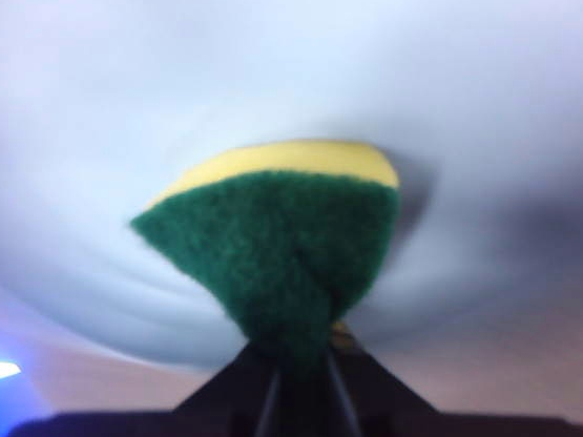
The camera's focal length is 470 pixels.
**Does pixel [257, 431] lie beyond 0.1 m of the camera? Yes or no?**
no

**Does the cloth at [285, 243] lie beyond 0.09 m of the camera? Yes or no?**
yes

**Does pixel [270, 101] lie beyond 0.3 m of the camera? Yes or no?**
no

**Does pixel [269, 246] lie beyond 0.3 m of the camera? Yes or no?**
no

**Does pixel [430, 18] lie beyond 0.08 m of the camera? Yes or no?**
yes

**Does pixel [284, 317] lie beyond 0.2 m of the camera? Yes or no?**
no

